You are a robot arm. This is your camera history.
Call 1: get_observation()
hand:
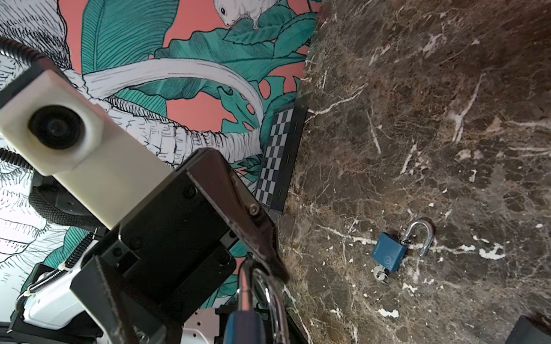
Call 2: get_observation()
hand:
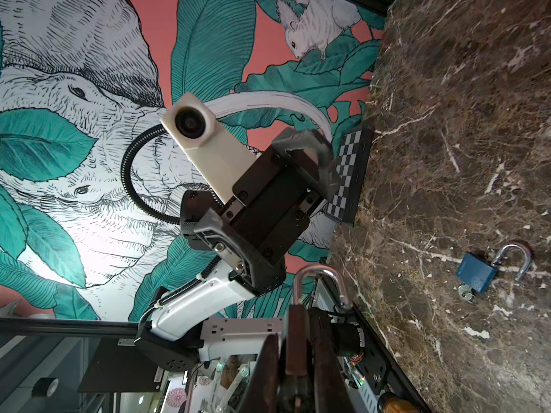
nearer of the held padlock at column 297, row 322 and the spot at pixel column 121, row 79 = held padlock at column 297, row 322
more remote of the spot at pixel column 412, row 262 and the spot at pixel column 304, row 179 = spot at pixel column 412, row 262
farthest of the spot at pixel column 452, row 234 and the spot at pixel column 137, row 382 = spot at pixel column 137, row 382
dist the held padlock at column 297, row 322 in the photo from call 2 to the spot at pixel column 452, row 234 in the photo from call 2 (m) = 0.349
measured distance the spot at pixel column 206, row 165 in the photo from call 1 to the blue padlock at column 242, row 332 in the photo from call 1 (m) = 0.087
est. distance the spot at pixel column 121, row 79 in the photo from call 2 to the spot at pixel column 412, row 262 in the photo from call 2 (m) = 0.765
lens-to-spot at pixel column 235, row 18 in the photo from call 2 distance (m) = 0.626
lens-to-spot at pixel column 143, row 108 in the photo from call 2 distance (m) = 0.634
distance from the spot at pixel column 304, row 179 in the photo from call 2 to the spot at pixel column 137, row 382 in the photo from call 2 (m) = 0.930
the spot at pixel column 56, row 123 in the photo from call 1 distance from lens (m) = 0.124
